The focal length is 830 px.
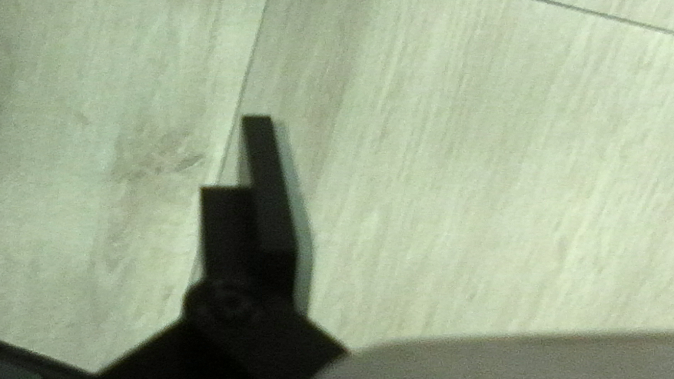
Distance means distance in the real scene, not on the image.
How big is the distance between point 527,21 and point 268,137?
0.343 metres

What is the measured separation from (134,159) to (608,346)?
1.382ft

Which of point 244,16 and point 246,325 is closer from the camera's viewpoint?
point 246,325

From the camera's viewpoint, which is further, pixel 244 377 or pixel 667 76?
pixel 667 76

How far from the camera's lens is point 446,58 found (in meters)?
0.457

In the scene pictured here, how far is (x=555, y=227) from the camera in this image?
0.483 m

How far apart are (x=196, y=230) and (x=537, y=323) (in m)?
0.201

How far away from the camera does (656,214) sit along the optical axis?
1.569 feet

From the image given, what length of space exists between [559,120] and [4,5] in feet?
1.036

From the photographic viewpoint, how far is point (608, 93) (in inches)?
18.11

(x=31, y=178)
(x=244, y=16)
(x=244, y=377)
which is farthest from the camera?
(x=31, y=178)

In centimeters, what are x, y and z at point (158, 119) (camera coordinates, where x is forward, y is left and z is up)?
(47.3, 10.3, 4.1)

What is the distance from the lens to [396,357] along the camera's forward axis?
0.270 feet

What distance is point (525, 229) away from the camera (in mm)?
484

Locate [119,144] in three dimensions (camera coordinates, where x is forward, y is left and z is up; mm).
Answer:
(479, 128, 26)

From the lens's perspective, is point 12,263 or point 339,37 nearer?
point 339,37

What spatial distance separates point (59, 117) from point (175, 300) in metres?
0.134

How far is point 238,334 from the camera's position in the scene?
10.1 cm

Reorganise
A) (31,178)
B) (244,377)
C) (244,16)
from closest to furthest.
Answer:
(244,377), (244,16), (31,178)

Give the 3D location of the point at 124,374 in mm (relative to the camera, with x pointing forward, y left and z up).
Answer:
(100, 26, -23)

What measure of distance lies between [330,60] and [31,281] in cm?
23.5

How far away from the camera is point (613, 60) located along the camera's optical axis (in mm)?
455

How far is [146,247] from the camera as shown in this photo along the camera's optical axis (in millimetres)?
497
